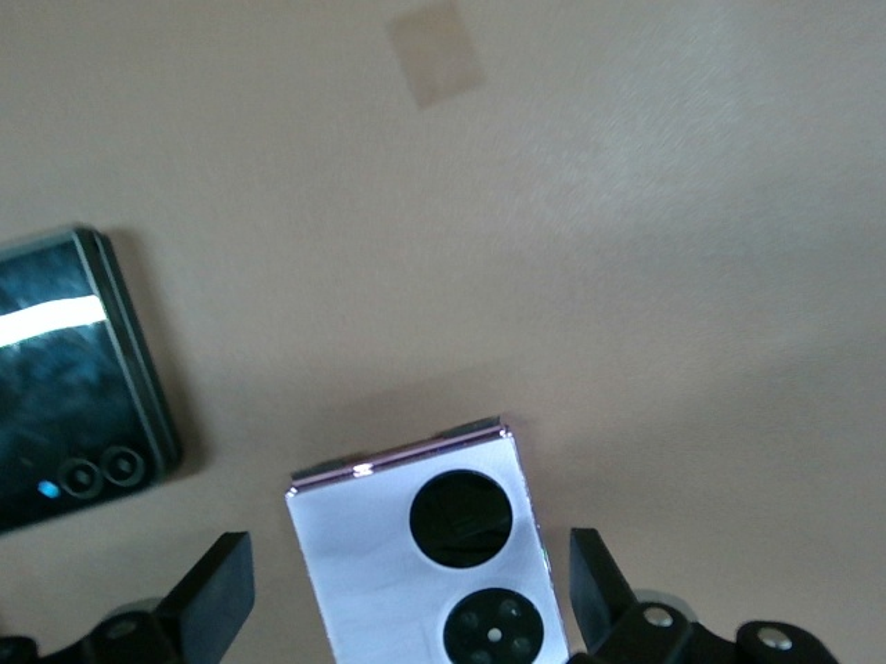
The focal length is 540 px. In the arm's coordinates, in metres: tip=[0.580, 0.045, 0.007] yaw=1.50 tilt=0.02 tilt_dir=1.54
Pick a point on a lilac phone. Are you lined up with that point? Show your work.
Lilac phone: at (431, 554)
Where the gripper would land: (413, 539)
Offset right in the image ≈ 0.005 m
Offset up in the image ≈ -0.005 m
Image right, in the arm's axes = (cos(yaw), sin(yaw)) = (cos(1.50), sin(1.50)) = (0.071, 0.997)
Image up, in the arm's axes = (-sin(yaw), cos(yaw)) = (-0.997, 0.071)
Move = offset right · image right + offset up · image up = 0.005 · (0.071, 0.997) + (-0.005) · (-0.997, 0.071) = (0.005, 0.005) m
Target = tip + move = (0.580, 0.045) + (0.005, 0.005) = (0.585, 0.050) m
Distance to move = √(0.005² + 0.005²) = 0.007 m
Lined up (within 0.02 m)? 0.007 < 0.02, so yes
